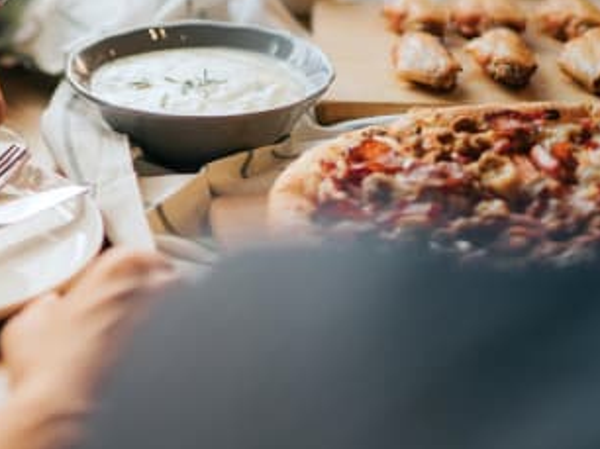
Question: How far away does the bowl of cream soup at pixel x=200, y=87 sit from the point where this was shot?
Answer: 137.3 cm or so.

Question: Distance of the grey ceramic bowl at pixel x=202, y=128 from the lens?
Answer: The grey ceramic bowl at pixel x=202, y=128 sits about 132.3 cm away.

